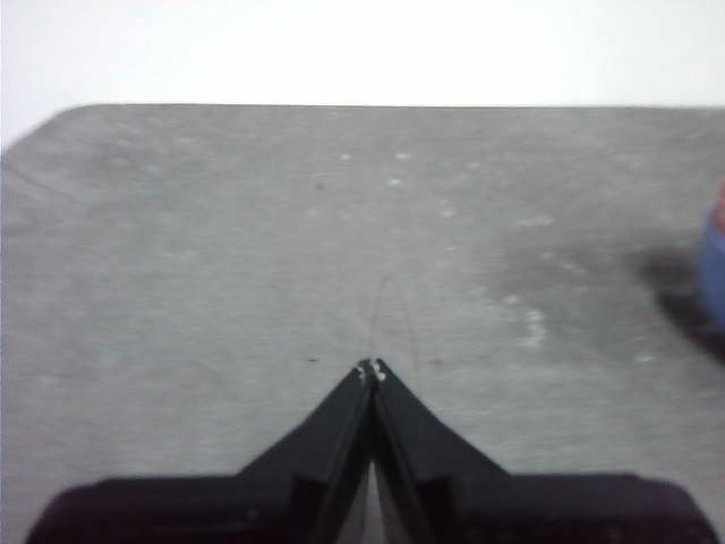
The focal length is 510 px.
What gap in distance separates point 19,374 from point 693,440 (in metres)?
0.366

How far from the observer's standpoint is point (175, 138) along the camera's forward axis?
625 millimetres

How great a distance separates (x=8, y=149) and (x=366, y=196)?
0.418 m

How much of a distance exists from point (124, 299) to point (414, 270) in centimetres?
20.8

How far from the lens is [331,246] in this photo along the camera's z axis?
0.422m

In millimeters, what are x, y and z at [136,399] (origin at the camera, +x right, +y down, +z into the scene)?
(-128, 69, 282)

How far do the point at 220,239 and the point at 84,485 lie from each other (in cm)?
22.7

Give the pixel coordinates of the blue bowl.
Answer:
(714, 266)

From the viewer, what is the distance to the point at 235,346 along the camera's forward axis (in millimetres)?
320

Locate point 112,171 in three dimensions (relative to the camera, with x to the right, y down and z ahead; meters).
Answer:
(-0.268, -0.105, 0.536)

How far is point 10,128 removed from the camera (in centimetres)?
73.8

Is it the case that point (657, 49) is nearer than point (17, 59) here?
No

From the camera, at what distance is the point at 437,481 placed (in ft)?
0.211

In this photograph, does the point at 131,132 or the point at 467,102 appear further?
the point at 467,102

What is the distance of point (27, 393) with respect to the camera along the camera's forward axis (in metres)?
0.283

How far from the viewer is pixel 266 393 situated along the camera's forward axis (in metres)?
0.288

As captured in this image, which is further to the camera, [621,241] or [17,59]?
[17,59]

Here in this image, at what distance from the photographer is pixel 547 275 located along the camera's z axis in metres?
0.395
